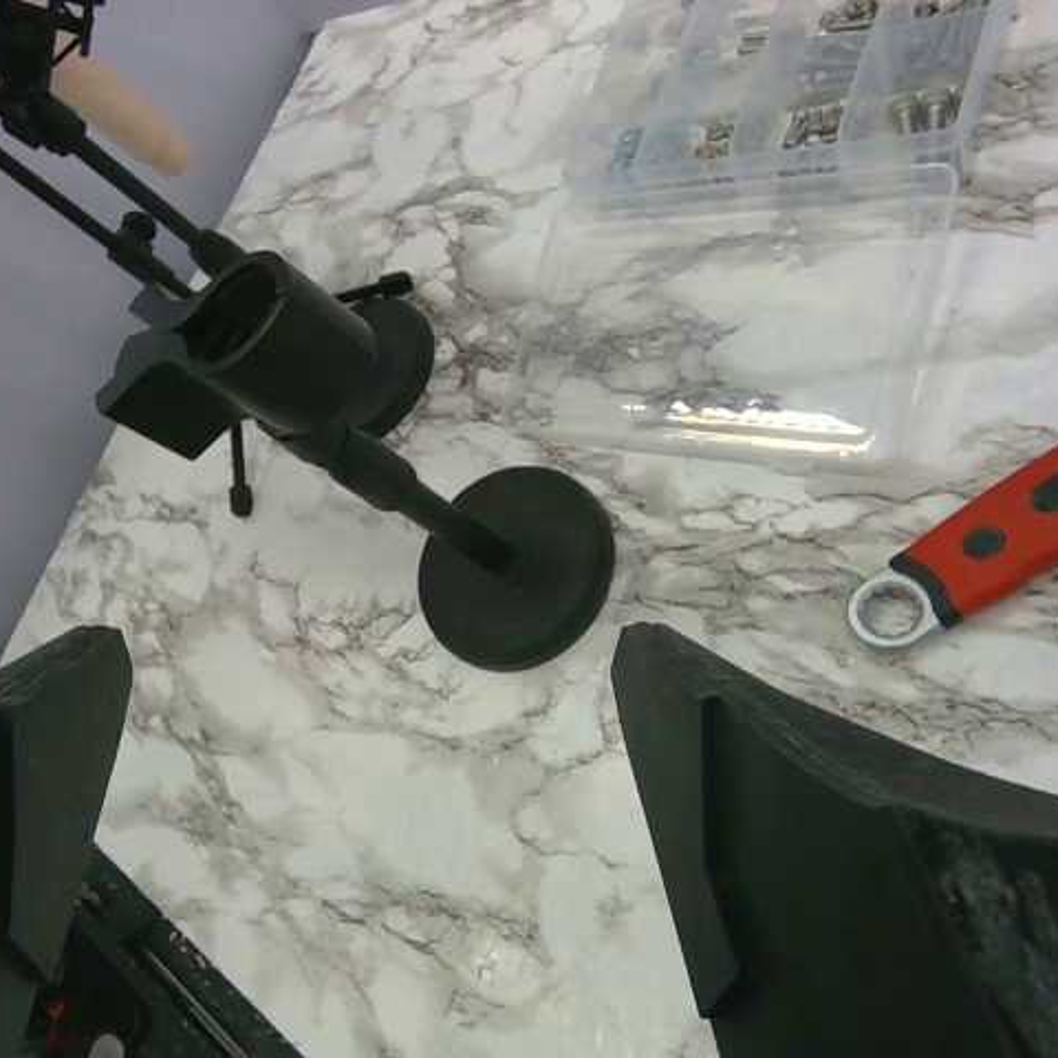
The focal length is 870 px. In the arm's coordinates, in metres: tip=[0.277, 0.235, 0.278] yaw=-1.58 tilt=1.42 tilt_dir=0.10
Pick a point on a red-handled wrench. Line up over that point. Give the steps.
Red-handled wrench: at (995, 541)
Where the gripper would land: (775, 849)
Error right in the image ~ 0.105 m
Error up in the image ~ 0.096 m
Image right, in the arm's axes = (cos(yaw), sin(yaw)) = (cos(-1.58), sin(-1.58)) = (-0.009, -1.000)
Image up, in the arm's axes = (-sin(yaw), cos(yaw)) = (1.000, -0.009)
Move = error right * image right + error up * image up = 0.105 * (-0.009, -1.000) + 0.096 * (1.000, -0.009) = (0.095, -0.106) m
New position = tip + move = (0.277, 0.235) + (0.095, -0.106) = (0.372, 0.129) m
Distance to move = sqrt(0.095**2 + (-0.106)**2) = 0.142 m
Lined up already (within 0.02 m)? 0.142 >= 0.02, so no
